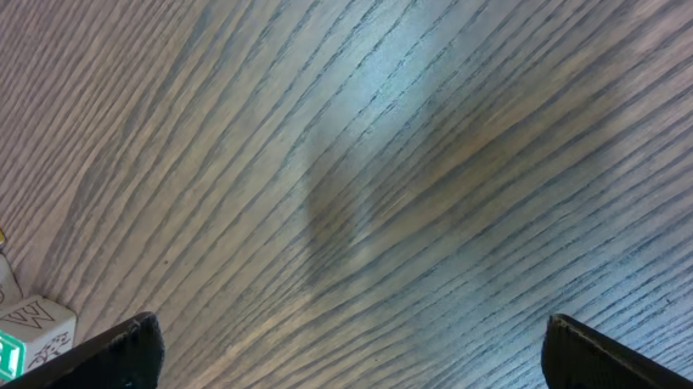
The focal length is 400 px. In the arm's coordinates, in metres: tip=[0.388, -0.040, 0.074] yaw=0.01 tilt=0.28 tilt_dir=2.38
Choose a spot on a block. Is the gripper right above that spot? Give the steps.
Block: at (26, 333)
Going straight down, the gripper lands at: (389, 226)
Offset right in the image ≈ -0.191 m
Offset up in the image ≈ -0.069 m
Image right, in the arm's axes = (cos(yaw), sin(yaw)) = (cos(0.01), sin(0.01)) = (1.000, 0.010)
Image up, in the arm's axes = (-sin(yaw), cos(yaw)) = (-0.010, 1.000)
Move = offset right × image right + offset up × image up = -0.191 × (1.000, 0.010) + (-0.069) × (-0.010, 1.000) = (-0.190, -0.071) m
Target = tip + move = (0.388, -0.040) + (-0.190, -0.071) = (0.198, -0.111) m
Length of the move = √((-0.190)² + (-0.071)²) = 0.203 m
Lined up (within 0.02 m)? 0.203 ≥ 0.02, so no
